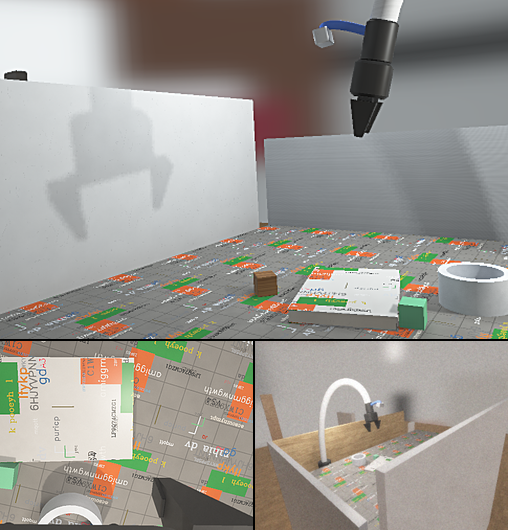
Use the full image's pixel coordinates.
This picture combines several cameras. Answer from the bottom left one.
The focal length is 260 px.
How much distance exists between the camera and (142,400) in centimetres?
40.5

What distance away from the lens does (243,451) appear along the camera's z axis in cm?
45.0

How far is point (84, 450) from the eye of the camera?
38.0 centimetres

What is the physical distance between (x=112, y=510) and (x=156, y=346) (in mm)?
261

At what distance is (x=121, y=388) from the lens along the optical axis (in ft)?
1.236

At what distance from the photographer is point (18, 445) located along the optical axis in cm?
36.1

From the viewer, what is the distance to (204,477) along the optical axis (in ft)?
1.459

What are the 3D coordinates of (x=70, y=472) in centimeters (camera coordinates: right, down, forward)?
(-8.7, 5.8, 40.1)

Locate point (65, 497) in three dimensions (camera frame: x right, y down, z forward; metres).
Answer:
(-0.091, 0.093, 0.390)

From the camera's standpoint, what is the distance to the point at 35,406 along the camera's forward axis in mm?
357

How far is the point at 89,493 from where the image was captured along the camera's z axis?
0.413m
